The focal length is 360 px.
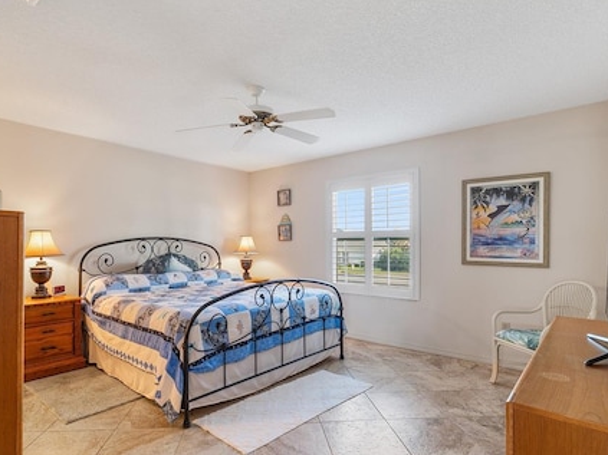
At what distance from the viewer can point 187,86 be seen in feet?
9.18

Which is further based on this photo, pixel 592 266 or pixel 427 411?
pixel 592 266

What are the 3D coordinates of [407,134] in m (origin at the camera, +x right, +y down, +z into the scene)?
(1.13, -1.02, 4.18)

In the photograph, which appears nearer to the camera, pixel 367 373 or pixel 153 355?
pixel 153 355

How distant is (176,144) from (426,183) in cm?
299

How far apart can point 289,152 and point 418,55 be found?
8.49 ft

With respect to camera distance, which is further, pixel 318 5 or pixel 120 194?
pixel 120 194

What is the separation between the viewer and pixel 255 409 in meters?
2.70

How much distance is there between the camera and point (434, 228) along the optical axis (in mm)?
4205

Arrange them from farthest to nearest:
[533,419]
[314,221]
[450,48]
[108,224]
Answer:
[314,221] → [108,224] → [450,48] → [533,419]

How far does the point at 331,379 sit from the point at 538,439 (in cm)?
259

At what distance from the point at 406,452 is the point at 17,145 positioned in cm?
438

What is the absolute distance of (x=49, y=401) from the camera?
8.91 feet

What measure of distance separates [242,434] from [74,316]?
231 cm

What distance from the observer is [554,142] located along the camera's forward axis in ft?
11.7

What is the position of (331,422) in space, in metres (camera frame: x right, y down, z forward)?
(0.19, 1.42, 2.56)

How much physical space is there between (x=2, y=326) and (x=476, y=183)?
403 centimetres

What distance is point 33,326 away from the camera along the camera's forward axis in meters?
3.20

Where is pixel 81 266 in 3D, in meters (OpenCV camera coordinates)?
(-2.55, 0.45, 3.93)

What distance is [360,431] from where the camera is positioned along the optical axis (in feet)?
8.06

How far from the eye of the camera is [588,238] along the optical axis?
339 centimetres

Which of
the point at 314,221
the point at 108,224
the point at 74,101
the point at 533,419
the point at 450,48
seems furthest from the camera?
the point at 314,221

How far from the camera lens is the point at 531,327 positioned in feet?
11.8
